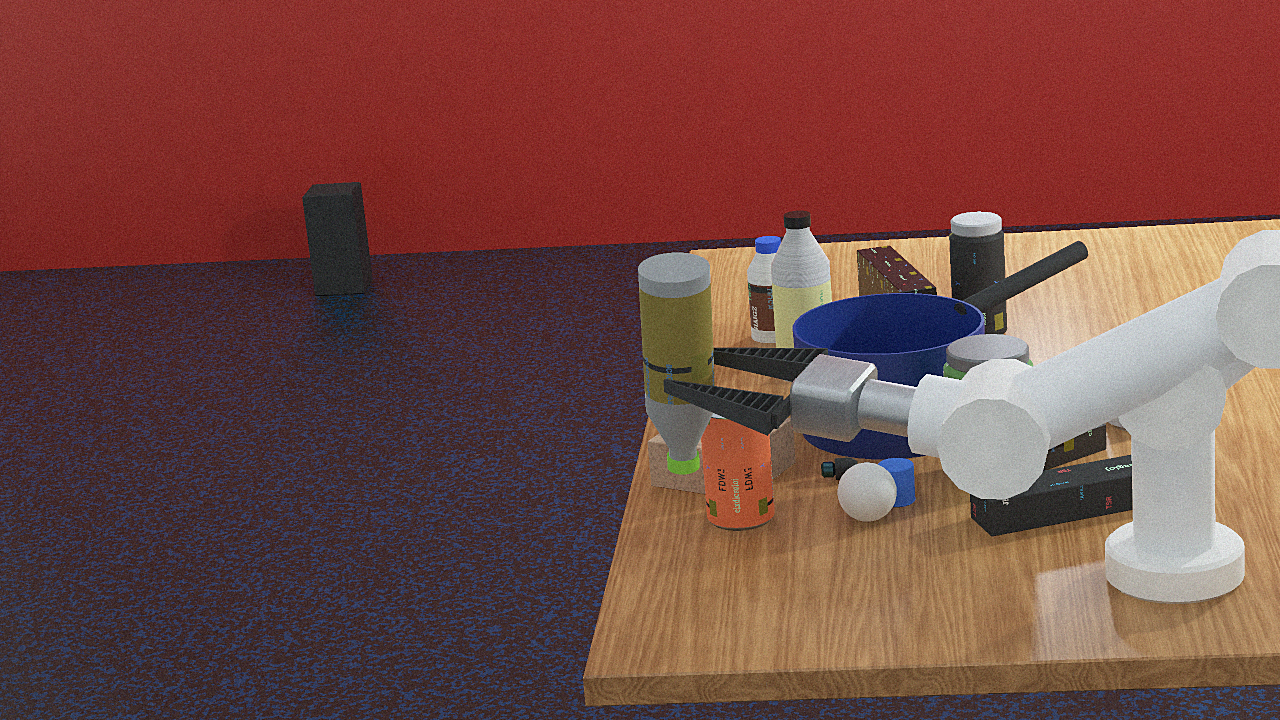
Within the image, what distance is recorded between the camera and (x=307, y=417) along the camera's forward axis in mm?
4578

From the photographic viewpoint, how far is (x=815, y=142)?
5363 mm

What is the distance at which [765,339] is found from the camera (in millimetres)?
2883

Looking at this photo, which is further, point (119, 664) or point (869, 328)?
point (119, 664)

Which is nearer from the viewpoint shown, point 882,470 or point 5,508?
point 882,470

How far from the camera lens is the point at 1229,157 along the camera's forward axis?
5.26 m

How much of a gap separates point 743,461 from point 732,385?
0.42 metres

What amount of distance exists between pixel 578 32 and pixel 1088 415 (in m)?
3.40

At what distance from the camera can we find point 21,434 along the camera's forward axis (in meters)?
4.62

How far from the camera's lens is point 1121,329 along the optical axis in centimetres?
208.0

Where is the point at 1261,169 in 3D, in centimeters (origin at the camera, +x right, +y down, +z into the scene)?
(133.8, -41.0, 526.5)

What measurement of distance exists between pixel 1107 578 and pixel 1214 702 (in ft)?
3.73

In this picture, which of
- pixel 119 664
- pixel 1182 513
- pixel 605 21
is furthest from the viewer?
pixel 605 21

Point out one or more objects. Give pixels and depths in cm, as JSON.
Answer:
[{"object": "ball", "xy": [867, 492], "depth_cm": 232.7}, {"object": "bottle", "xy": [676, 349], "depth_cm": 219.3}]

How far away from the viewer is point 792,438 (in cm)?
250.6

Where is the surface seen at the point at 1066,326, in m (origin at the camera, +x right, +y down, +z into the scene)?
(0.497, -0.039, 2.852)

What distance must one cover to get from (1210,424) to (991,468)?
191 mm

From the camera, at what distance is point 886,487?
2.33m
